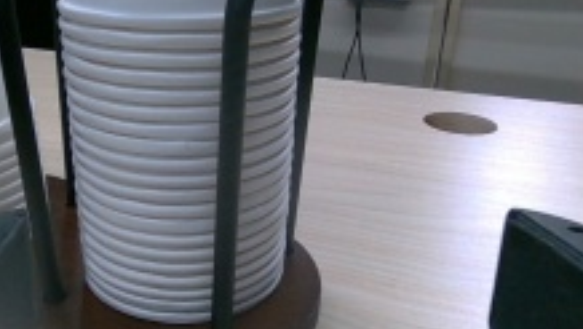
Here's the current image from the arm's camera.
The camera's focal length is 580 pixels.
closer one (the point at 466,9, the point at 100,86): the point at 100,86
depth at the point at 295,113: 20.8 cm
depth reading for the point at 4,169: 20.6 cm
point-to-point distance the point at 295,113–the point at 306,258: 5.9 cm
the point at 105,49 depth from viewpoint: 15.4 cm
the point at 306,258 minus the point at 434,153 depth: -14.1 cm
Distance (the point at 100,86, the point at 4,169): 7.6 cm
